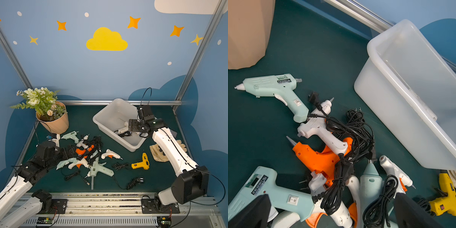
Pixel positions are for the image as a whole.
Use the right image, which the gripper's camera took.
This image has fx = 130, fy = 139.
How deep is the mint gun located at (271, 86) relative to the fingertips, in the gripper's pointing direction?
18.6 cm.

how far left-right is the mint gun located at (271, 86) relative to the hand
Left by 11.8 cm.

